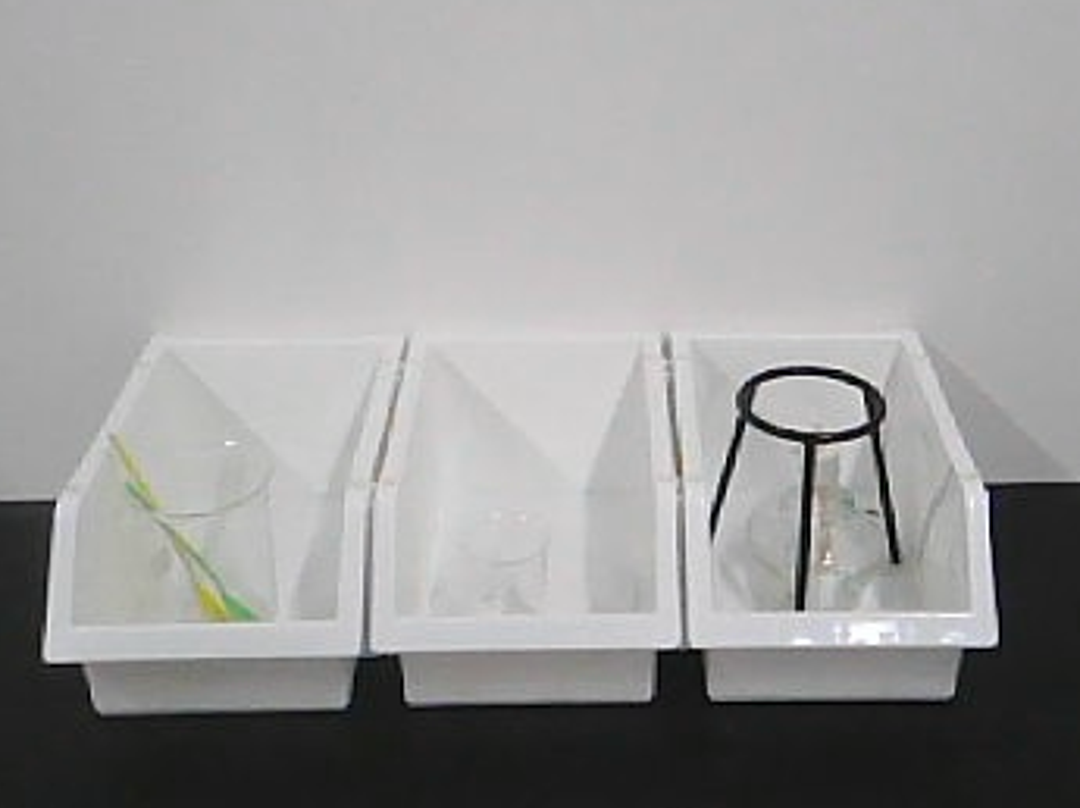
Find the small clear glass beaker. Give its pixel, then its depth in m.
(511, 546), 0.920 m
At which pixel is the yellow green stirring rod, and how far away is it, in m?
(217, 596), 0.860 m
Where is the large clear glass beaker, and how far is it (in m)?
(211, 505), 0.957 m
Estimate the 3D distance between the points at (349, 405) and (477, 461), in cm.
8.8
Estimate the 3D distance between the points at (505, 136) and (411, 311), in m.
0.126
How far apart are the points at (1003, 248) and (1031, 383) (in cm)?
9.2
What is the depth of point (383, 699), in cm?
81.2
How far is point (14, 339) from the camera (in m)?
0.947
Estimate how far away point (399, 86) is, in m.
0.884
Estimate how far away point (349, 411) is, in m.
0.950
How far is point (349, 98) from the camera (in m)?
0.883
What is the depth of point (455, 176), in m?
0.906
